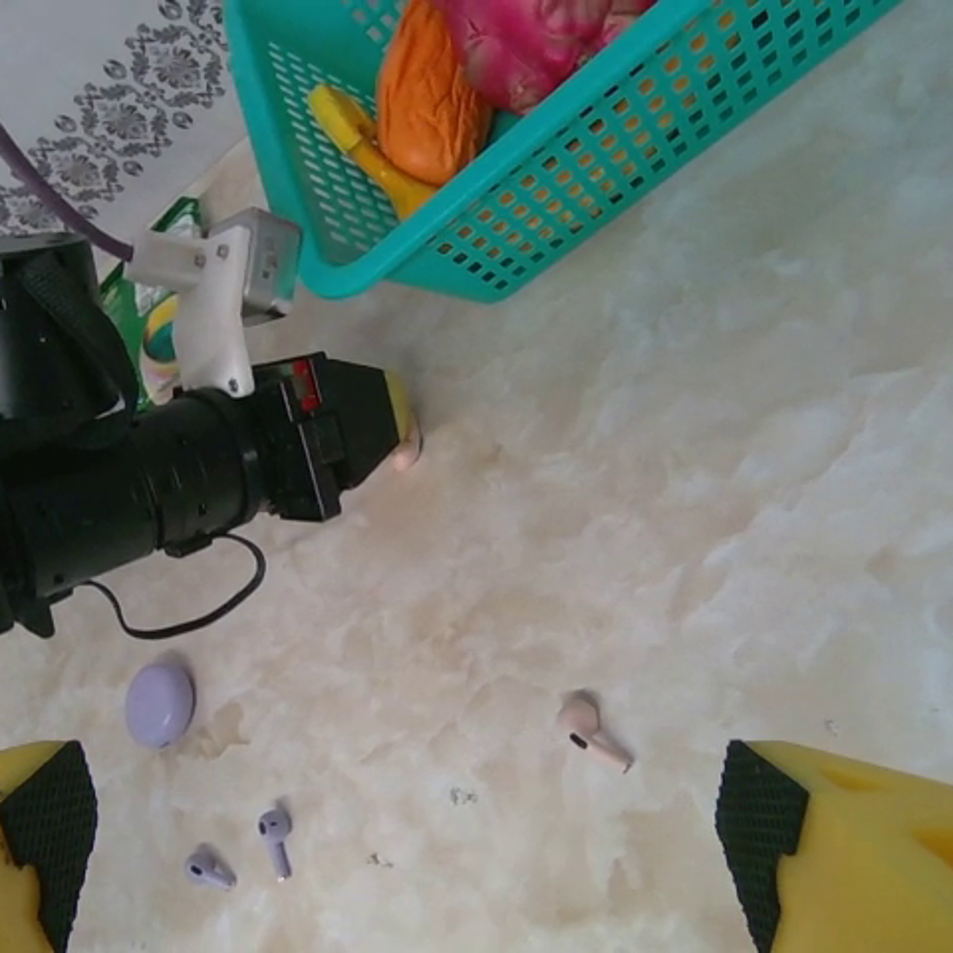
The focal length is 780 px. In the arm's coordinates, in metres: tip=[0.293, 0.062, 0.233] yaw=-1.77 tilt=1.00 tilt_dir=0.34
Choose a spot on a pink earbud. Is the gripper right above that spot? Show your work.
Pink earbud: at (590, 731)
Spot straight below the gripper: (822, 774)
Gap right in the picture ≈ -0.079 m
Gap up in the picture ≈ 0.017 m
Picture right, in the arm's axes = (cos(yaw), sin(yaw)) = (cos(-1.77), sin(-1.77)) = (-0.198, -0.980)
Picture up, in the arm's axes = (-sin(yaw), cos(yaw)) = (0.980, -0.198)
Move = gap right · picture right + gap up · picture up = -0.079 · (-0.198, -0.980) + 0.017 · (0.980, -0.198) = (0.032, 0.074) m
New position = tip + move = (0.293, 0.062) + (0.032, 0.074) = (0.325, 0.136) m
Length of the move = √(0.032² + 0.074²) = 0.081 m
Lined up (within 0.02 m)? 0.081 ≥ 0.02, so no
